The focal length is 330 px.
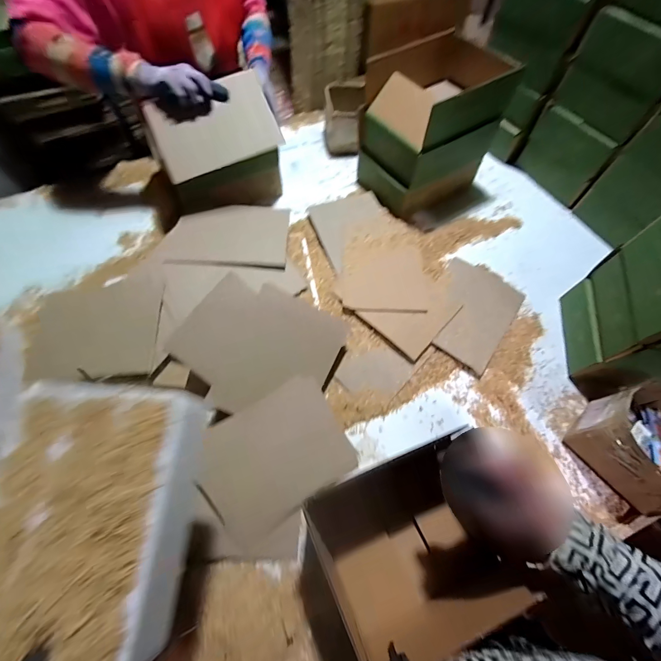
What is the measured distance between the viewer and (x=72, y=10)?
647 millimetres

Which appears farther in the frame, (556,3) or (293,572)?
(556,3)

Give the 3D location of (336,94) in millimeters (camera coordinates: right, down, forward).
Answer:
(17, -638, 906)

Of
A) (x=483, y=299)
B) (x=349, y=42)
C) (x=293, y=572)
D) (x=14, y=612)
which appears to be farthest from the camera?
(x=349, y=42)

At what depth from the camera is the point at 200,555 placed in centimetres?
52.6

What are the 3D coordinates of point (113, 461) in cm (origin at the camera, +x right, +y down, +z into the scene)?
(-20.8, 12.5, 32.1)

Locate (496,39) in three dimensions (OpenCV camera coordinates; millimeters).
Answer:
(393, -689, 792)

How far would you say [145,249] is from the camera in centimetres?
78.9

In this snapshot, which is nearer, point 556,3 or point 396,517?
point 396,517

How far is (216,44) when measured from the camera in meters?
0.781

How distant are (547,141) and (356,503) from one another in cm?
93.9

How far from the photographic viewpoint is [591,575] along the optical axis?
33.9 cm

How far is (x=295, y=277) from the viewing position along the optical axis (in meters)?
0.679

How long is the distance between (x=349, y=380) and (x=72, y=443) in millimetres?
449

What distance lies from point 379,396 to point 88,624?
494 mm

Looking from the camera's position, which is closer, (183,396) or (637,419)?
(183,396)

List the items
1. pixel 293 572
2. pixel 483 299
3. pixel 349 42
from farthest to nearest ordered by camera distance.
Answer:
pixel 349 42, pixel 483 299, pixel 293 572

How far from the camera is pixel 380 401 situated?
652 millimetres

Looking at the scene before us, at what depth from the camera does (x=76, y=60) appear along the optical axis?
631 millimetres

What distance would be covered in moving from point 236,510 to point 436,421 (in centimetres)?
39.0

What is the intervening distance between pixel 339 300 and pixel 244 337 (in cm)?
22.2

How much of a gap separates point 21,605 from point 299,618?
367mm

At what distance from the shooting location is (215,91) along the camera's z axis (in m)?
0.672
